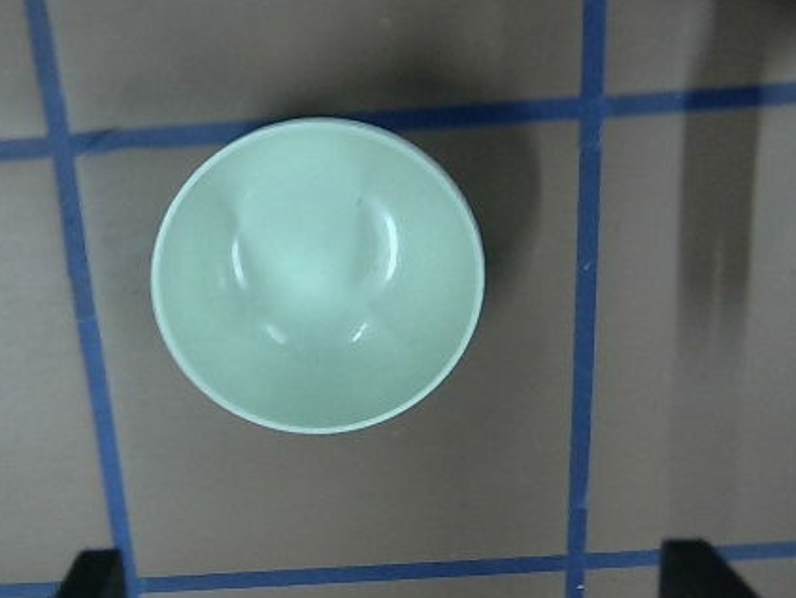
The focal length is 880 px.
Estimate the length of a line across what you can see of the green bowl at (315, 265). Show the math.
Physical size ≈ 13.4 cm
Edges: (151, 276), (483, 276)
Size in the image = 483 - 151 = 332 px
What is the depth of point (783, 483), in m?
0.446
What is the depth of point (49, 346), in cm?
42.7
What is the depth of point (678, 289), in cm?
41.3
